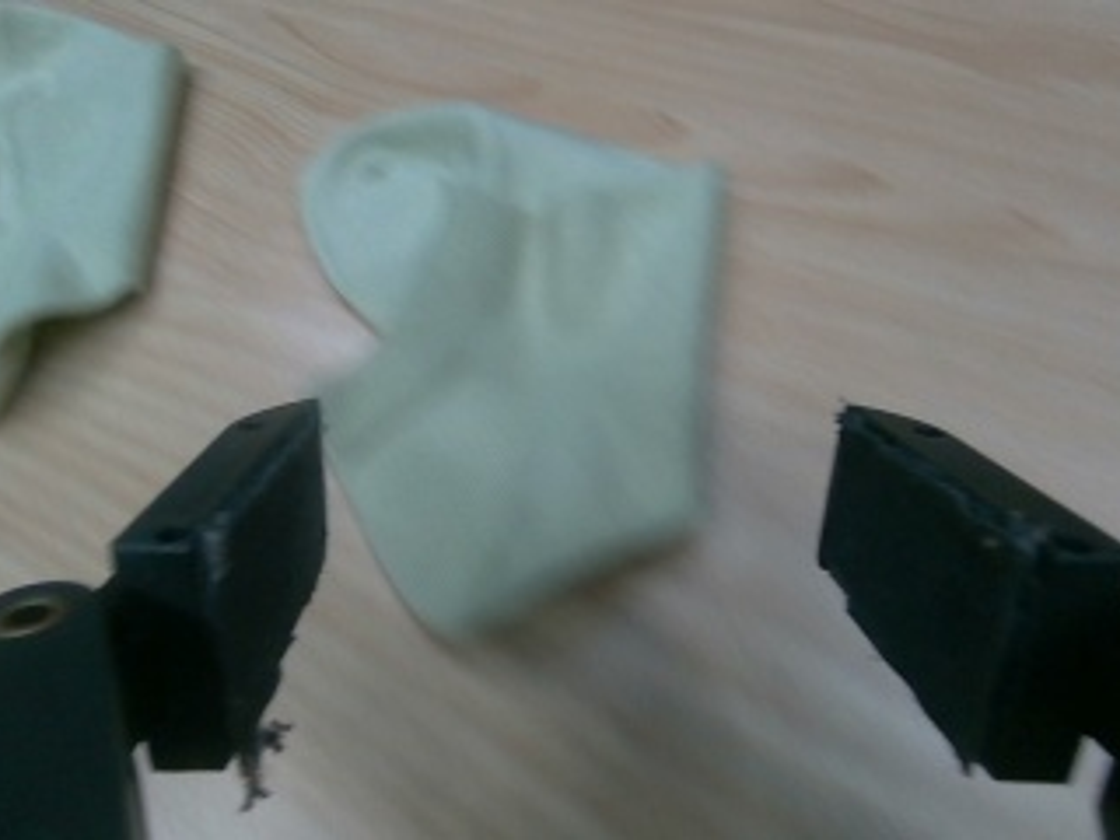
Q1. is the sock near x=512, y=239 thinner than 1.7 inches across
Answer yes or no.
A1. No.

